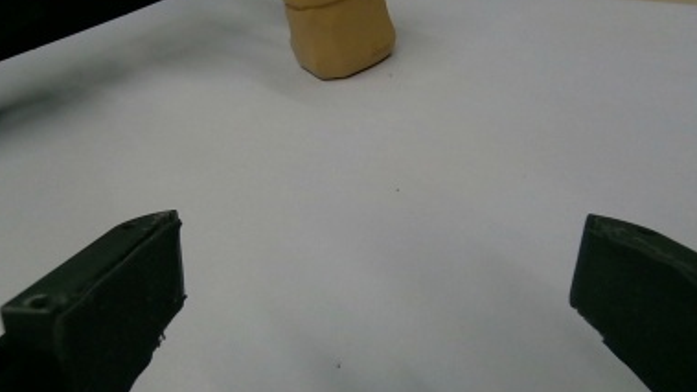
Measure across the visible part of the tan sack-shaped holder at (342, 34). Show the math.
Physical span: about 7.2 cm
Edges: (291, 29), (384, 6)
Span in pixels = sqrt((384 - 291)^2 + (29 - 6)^2) = 96 px
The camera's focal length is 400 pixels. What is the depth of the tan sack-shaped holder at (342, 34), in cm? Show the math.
Distance from the camera = focal length * physical span / span in pixels = 400 * 7.2 / 96 = 30.0 cm
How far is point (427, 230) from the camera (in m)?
0.190
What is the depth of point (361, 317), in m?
0.165
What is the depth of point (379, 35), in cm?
30.9
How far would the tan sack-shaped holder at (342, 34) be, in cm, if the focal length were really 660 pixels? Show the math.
Distance from the camera = focal length * physical span / span in pixels = 660 * 7.2 / 96 = 49.5 cm
